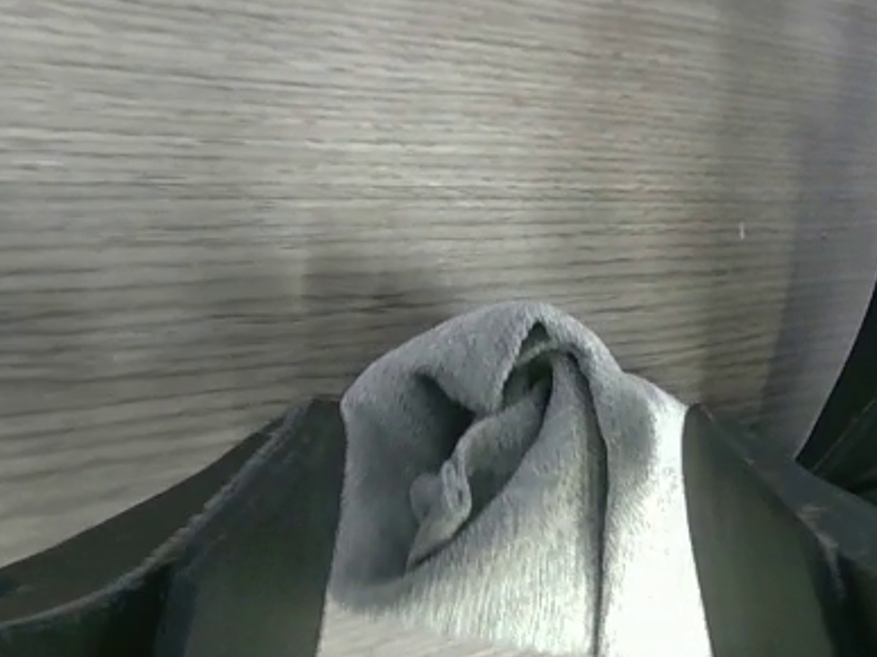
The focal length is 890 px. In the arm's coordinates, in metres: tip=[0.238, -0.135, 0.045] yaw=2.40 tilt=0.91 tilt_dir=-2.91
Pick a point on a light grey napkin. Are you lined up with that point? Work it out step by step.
Light grey napkin: at (513, 470)
Going straight down, the gripper lands at: (484, 415)
Error right in the picture ~ 0.004 m
Error up in the picture ~ -0.010 m
Picture right, in the arm's axes = (cos(yaw), sin(yaw)) = (cos(2.40), sin(2.40)) = (-0.737, 0.675)
Picture up, in the arm's axes = (-sin(yaw), cos(yaw)) = (-0.675, -0.737)
Move = error right * picture right + error up * picture up = 0.004 * (-0.737, 0.675) + (-0.010) * (-0.675, -0.737) = (0.004, 0.010) m
Goal = tip + move = (0.238, -0.135) + (0.004, 0.010) = (0.242, -0.125) m
Length of the move = sqrt(0.004**2 + 0.010**2) = 0.011 m
Lined up (within 0.02 m)? 0.011 < 0.02, so yes
